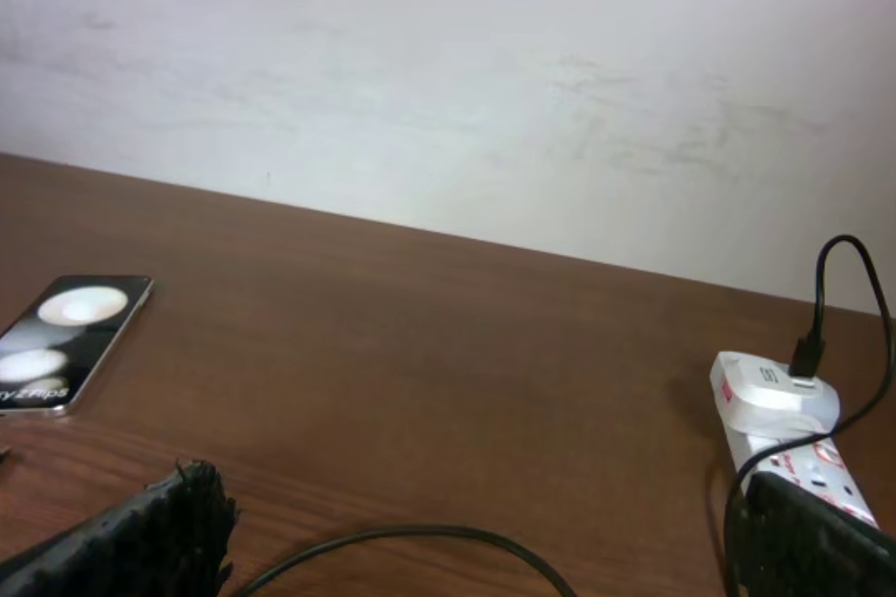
1. For the next grasp on the phone, shift left or shift right? Reply in plain English.
The phone? left.
2. Along the line the hand is pointing, how far ahead of the fingertips does the phone lie? (Unit: centimetres) Reply in plain English.
20.8 cm ahead.
